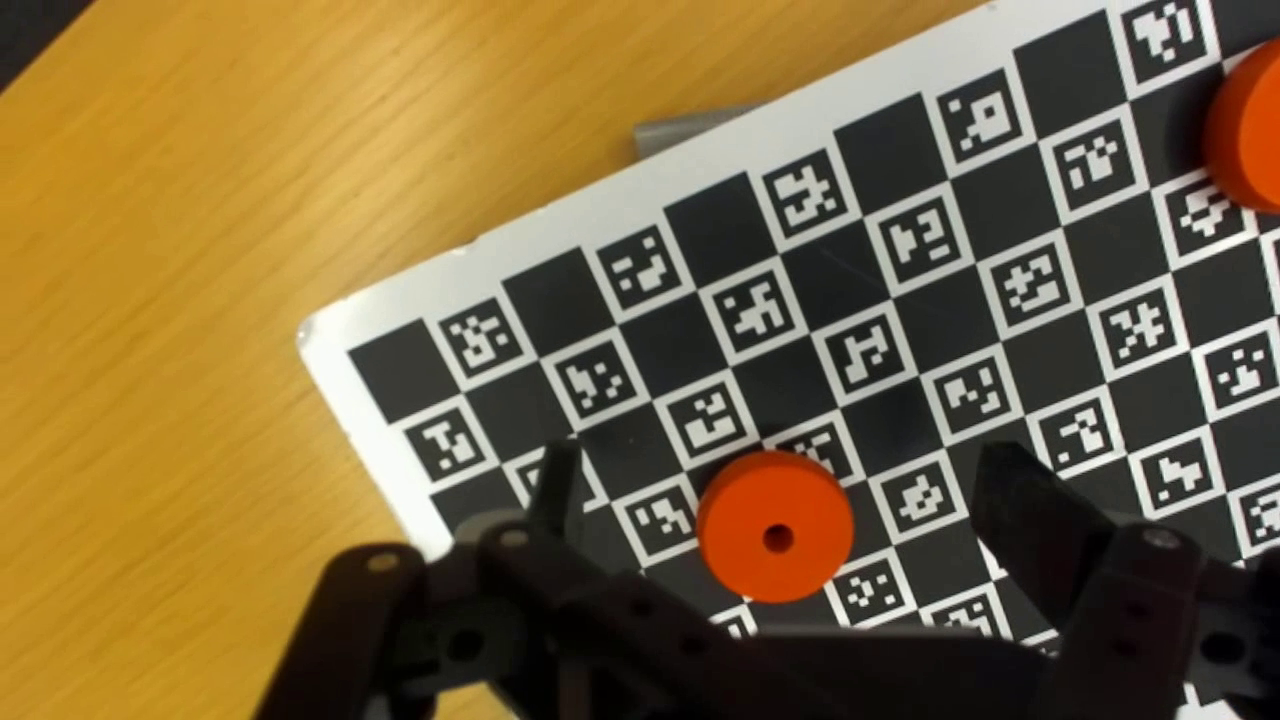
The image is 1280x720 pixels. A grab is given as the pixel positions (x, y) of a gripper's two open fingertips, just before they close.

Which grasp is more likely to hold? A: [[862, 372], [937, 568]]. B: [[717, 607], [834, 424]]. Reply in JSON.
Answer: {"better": "B", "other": "misses"}

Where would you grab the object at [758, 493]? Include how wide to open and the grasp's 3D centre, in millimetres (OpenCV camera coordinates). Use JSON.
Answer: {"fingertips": [[657, 554], [886, 476]], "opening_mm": 59, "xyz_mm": [31, 37, 179]}

